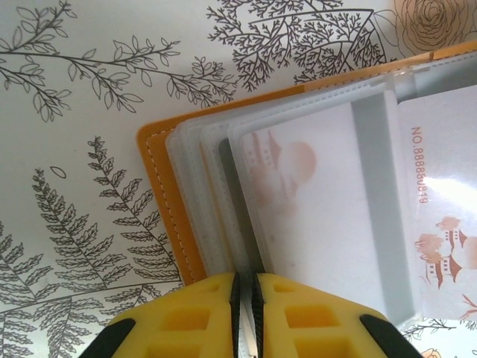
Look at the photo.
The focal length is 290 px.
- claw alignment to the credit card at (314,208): Right by 20 mm / up by 26 mm
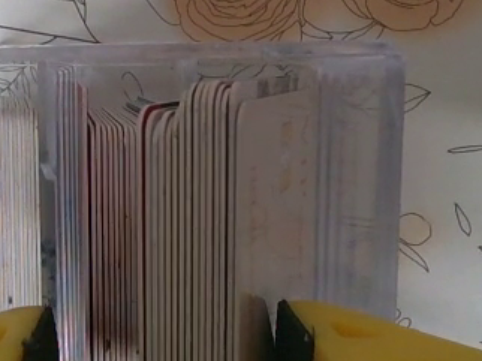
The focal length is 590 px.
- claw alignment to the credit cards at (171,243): Right by 1 mm / up by 15 mm
